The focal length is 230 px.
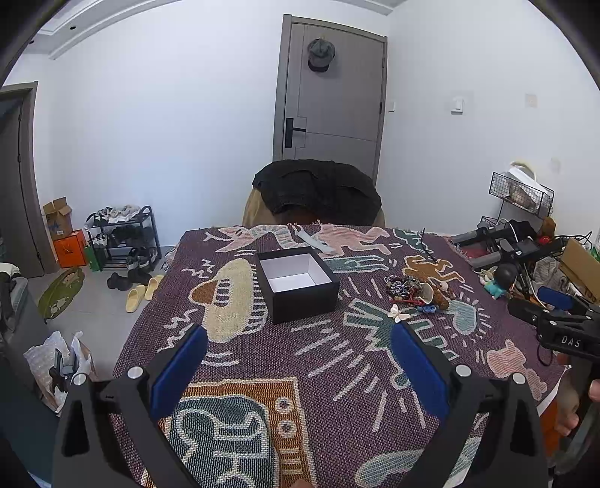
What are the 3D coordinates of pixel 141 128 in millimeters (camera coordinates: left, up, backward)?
(1245, 1013, -1279)

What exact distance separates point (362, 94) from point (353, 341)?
190.8 cm

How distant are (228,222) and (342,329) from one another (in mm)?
1723

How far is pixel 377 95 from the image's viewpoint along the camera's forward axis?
1.495 metres

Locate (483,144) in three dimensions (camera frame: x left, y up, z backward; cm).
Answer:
(-88.9, 54.6, -74.8)

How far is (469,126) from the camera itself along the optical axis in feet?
2.641

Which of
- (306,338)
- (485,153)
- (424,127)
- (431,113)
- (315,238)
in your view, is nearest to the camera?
(306,338)

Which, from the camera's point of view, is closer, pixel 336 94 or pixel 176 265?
pixel 176 265

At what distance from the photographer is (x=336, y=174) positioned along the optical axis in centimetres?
82.9

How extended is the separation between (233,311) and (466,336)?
405 mm

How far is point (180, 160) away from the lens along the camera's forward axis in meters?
1.506

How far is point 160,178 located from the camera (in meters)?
1.530

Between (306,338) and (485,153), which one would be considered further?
(485,153)

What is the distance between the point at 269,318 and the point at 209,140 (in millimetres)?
1631

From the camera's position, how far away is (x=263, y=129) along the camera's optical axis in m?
1.532

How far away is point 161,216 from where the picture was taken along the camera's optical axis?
1.689m

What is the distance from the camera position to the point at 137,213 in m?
1.463
